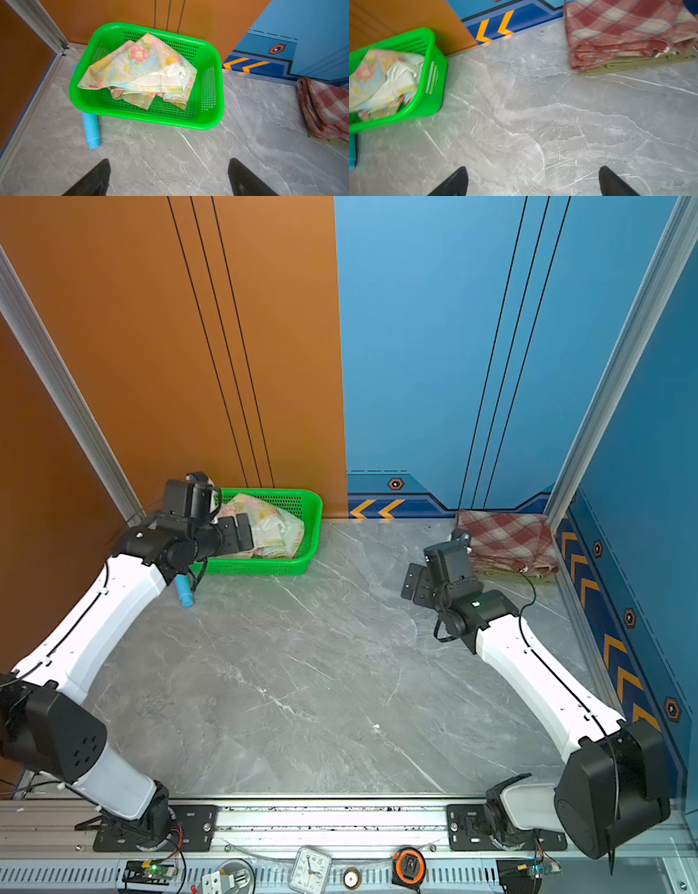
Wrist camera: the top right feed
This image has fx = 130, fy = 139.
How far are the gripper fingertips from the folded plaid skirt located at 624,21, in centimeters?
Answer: 35.3
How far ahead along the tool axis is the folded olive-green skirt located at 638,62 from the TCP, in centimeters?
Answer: 23.8
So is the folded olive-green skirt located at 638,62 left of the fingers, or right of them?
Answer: right
